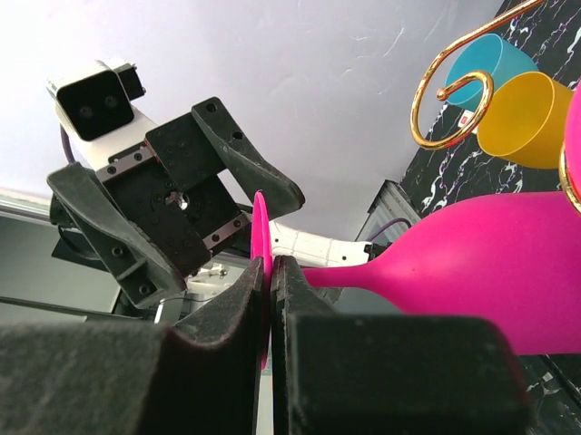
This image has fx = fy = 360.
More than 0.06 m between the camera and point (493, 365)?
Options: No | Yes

No

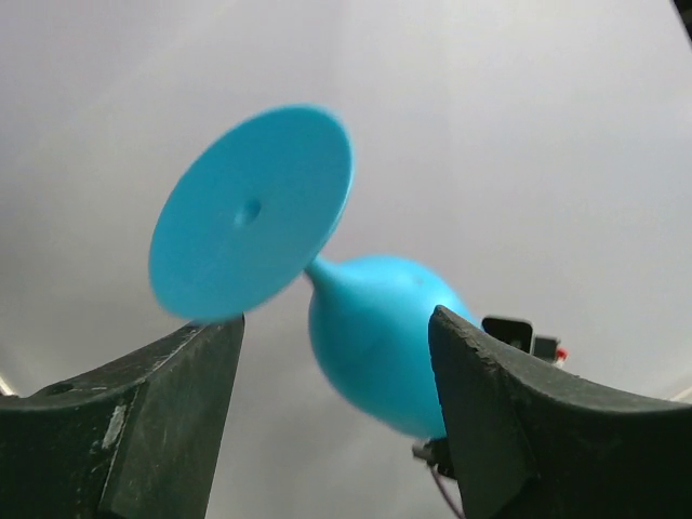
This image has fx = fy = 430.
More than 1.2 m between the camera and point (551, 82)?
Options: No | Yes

No

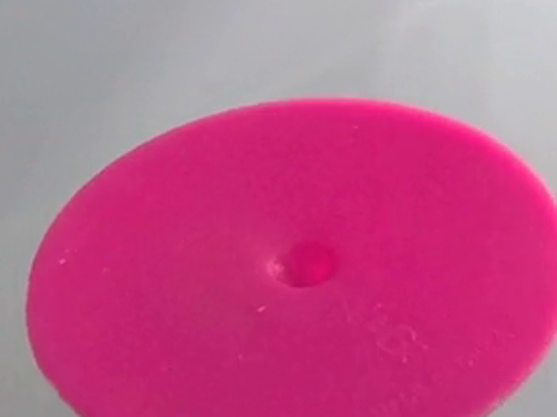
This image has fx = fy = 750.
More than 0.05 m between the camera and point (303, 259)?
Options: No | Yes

Yes

